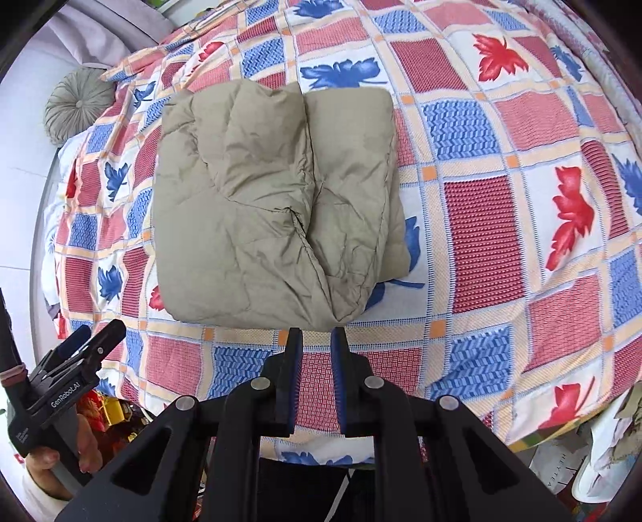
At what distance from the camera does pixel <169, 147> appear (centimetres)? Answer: It's about 24.8 centimetres away.
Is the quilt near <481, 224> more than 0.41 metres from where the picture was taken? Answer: No
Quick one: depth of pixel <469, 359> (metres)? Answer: Its depth is about 0.211 metres.
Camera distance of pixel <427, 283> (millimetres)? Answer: The depth is 245 millimetres.
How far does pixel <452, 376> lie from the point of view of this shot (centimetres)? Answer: About 21.6 centimetres from the camera.
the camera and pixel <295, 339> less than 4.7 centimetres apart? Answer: No
